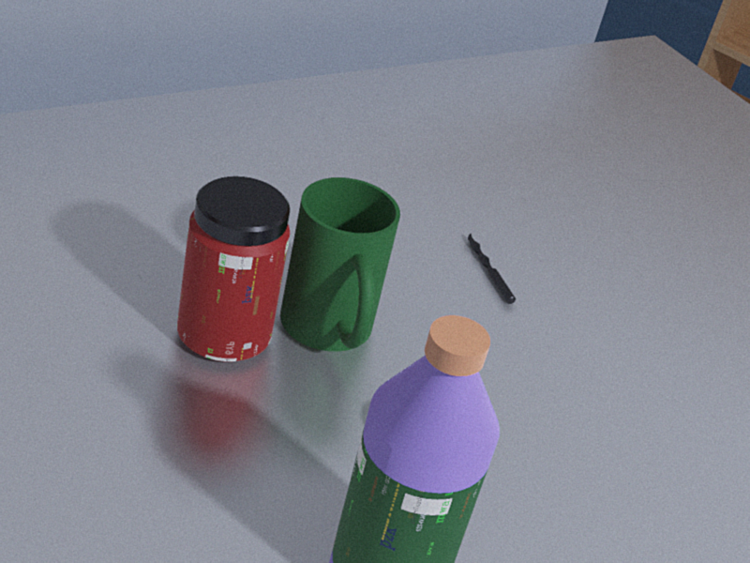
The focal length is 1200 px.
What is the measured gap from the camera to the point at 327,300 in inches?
31.89

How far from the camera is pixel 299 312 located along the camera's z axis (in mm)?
827

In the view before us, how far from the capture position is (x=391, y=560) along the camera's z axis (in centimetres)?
63.2

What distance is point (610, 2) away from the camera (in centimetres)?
317.6

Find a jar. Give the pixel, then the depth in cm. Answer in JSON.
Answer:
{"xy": [233, 268], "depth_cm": 75.3}

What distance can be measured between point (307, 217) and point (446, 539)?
0.251m

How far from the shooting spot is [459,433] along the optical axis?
58.7 cm

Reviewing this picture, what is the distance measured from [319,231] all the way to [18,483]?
0.797 ft

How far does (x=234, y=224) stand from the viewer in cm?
73.9

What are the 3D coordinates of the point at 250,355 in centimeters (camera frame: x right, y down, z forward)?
(-8.3, 4.9, 80.6)

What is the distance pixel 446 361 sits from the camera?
22.54 inches

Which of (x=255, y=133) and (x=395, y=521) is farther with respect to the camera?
(x=255, y=133)

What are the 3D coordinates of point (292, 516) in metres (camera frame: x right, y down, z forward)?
(-0.049, 0.140, 0.714)

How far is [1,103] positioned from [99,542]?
55.8cm

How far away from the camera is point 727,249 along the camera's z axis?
41.04 inches

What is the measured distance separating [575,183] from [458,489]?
1.750ft

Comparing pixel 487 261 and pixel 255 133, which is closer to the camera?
pixel 487 261

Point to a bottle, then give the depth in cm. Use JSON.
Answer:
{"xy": [422, 454], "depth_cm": 58.7}

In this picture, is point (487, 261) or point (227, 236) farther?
point (487, 261)
